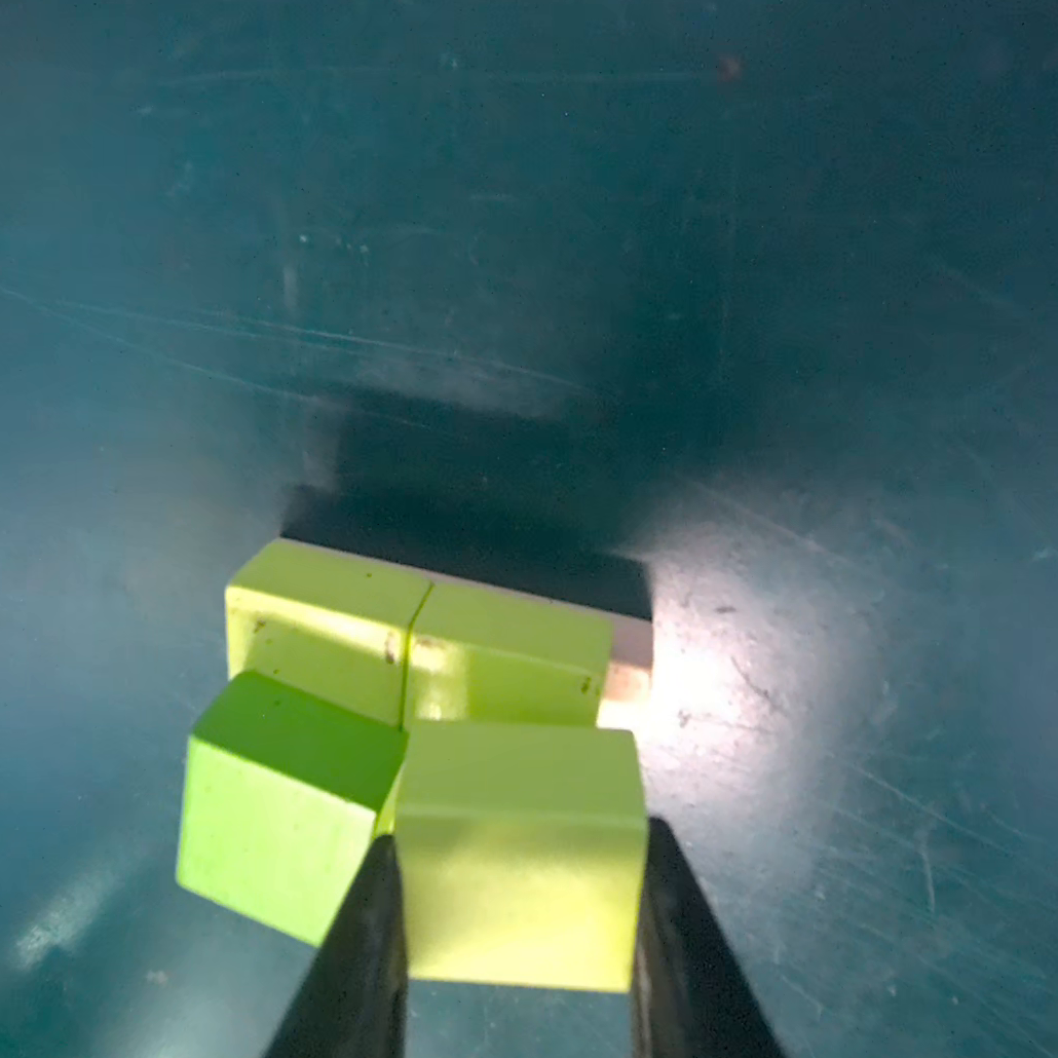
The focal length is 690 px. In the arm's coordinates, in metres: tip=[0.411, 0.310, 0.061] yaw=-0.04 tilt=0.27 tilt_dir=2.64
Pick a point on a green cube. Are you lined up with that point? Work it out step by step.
Green cube: pixel (511, 660)
Spot straight below the gripper: (484, 869)
Error right in the image ≈ 0.000 m
Error up in the image ≈ 0.021 m
Image right, in the arm's axes = (cos(yaw), sin(yaw)) = (cos(-0.04), sin(-0.04)) = (0.999, -0.040)
Image up, in the arm's axes = (-sin(yaw), cos(yaw)) = (0.040, 0.999)
Move = error right × image right + error up × image up = 0.000 × (0.999, -0.040) + 0.021 × (0.040, 0.999) = (0.001, 0.021) m
New position = tip + move = (0.411, 0.310) + (0.001, 0.021) = (0.412, 0.331) m
Length of the move = √(0.001² + 0.021²) = 0.021 m
Lined up (within 0.02 m)? 0.021 ≥ 0.02, so no
